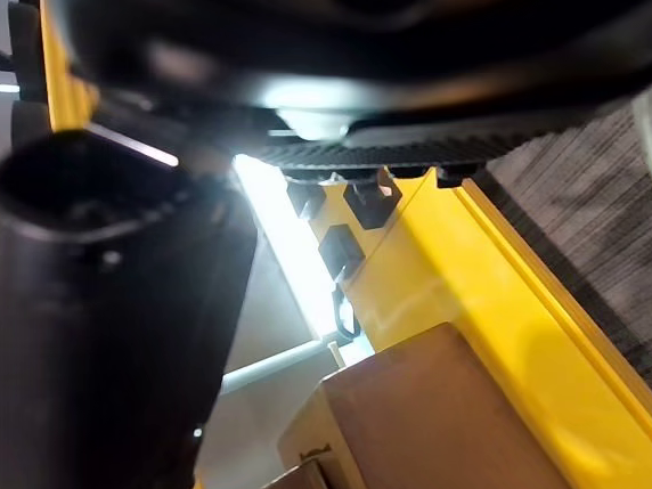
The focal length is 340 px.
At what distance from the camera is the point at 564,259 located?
66.4cm

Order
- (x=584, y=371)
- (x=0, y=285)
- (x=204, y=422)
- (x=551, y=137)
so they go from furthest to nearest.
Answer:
(x=551, y=137) > (x=584, y=371) > (x=204, y=422) > (x=0, y=285)

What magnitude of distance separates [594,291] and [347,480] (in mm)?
565

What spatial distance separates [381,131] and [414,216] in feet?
2.07

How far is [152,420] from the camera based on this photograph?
0.192 ft

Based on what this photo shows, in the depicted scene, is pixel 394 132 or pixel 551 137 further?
pixel 551 137

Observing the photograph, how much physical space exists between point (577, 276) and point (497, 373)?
26.8 centimetres

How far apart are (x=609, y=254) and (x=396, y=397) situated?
1.558 feet

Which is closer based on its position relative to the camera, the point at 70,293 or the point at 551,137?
the point at 70,293

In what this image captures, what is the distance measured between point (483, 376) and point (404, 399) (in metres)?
0.18

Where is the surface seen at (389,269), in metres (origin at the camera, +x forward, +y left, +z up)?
(0.762, -0.143, -0.058)

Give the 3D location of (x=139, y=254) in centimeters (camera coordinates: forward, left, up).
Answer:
(4.8, 2.5, -0.1)

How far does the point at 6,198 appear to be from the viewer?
4.4 centimetres

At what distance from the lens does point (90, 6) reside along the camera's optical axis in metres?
0.05

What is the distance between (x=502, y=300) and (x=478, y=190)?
0.604 ft

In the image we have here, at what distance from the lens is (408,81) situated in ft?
0.17

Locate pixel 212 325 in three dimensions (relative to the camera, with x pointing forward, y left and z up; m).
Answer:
(0.063, 0.020, -0.015)

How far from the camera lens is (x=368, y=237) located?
80.0 cm

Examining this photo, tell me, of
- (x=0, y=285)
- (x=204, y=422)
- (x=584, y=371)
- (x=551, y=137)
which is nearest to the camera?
(x=0, y=285)

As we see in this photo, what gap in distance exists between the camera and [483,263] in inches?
22.06

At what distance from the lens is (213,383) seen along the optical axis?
7.0cm

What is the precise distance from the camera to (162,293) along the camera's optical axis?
5.2 cm

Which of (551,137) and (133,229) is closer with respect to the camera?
(133,229)
